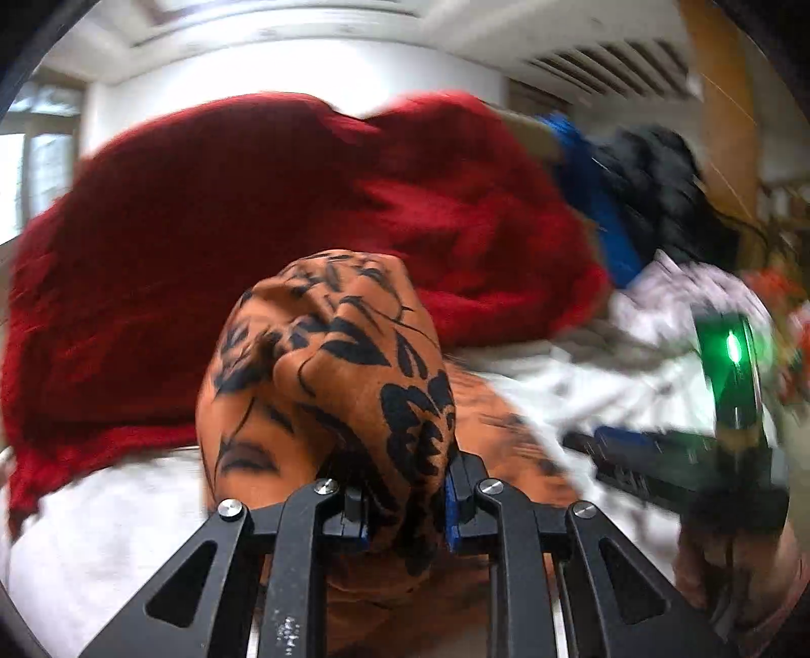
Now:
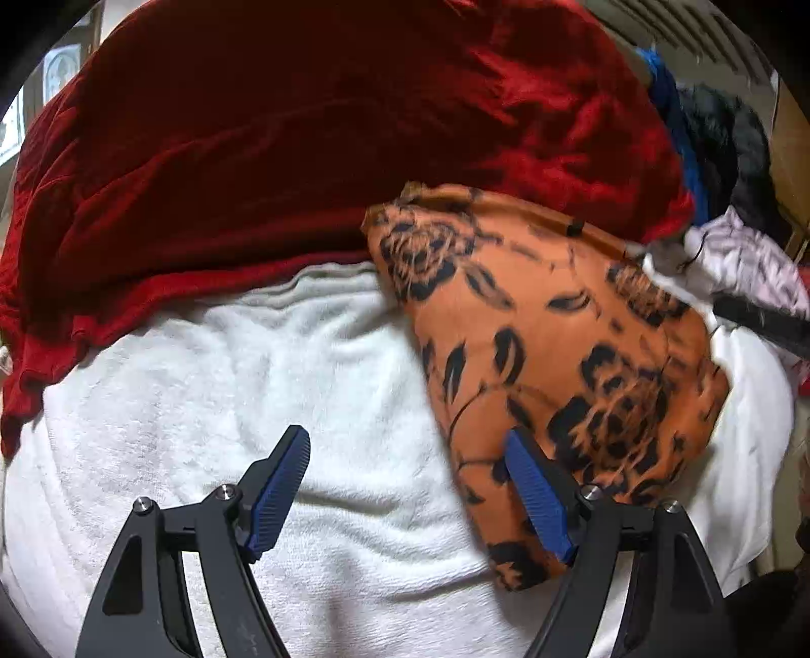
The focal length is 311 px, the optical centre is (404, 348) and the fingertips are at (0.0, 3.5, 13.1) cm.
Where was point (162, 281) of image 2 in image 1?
[124, 432]
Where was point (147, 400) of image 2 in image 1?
[119, 520]
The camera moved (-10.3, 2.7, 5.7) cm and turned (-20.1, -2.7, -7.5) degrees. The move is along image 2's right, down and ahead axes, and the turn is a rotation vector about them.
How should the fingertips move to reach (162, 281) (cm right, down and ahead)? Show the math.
Match in image 1: (124, 432)
Lens distortion: too large to triangulate
Depth: about 22.7 cm
Right of the camera: about -23.3 cm
Down from the camera: about -6.5 cm
Offset = (right, down, depth) - fingertips = (-23.3, -6.5, 22.7) - (0.0, 3.5, 13.1) = (-23.3, -10.0, 9.6) cm
Between the fingers? no
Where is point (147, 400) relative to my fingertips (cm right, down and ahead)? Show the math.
Match in image 1: (119, 520)
Lens distortion: too large to triangulate
Depth: about 17.7 cm
Right of the camera: about -20.0 cm
Down from the camera: about 4.0 cm
Offset = (right, down, depth) - fingertips = (-20.0, 4.0, 17.7) - (0.0, 3.5, 13.1) = (-20.0, 0.5, 4.6) cm
Between the fingers? no
